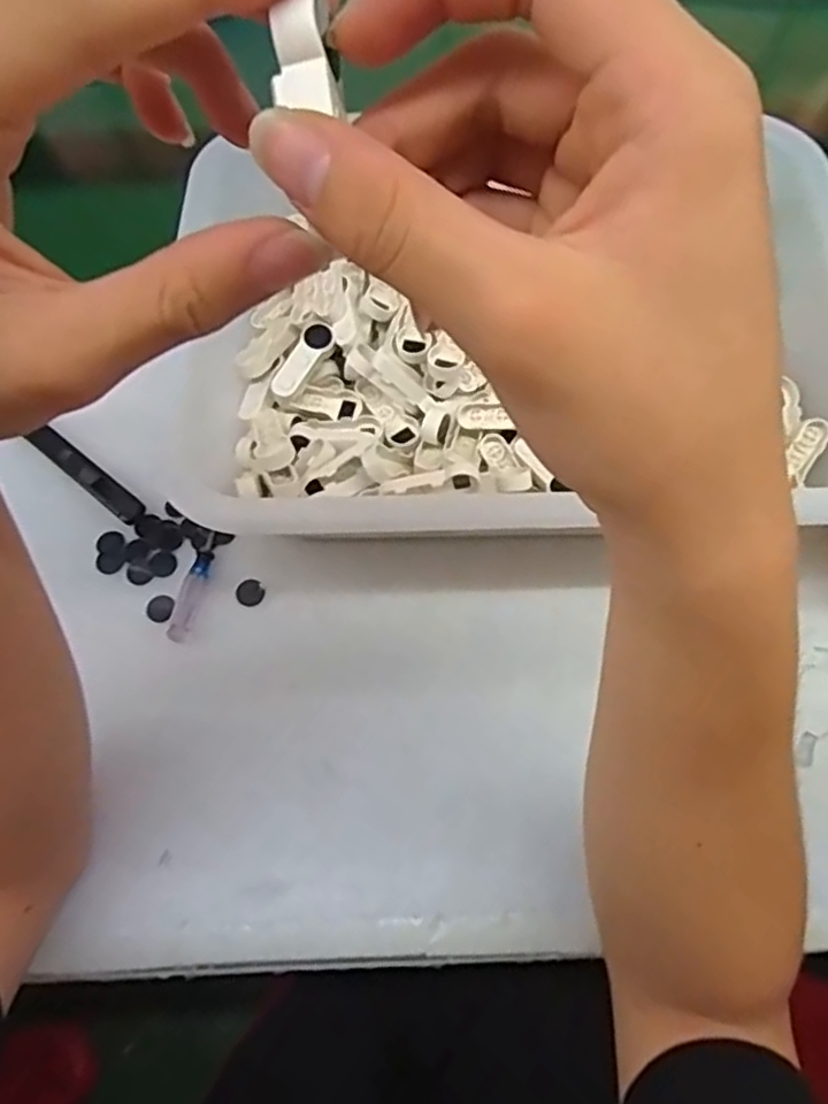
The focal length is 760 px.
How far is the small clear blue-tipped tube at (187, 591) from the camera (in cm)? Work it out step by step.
Edge pixels: (208, 551), (173, 641)
Actual size ≈ 5.1 cm
Size in pixels = √((208 - 173)² + (641 - 551)²) = 97 px
Distance = focal length · actual size / size in pixels = 760 · 5.1 / 97 = 40.0 cm
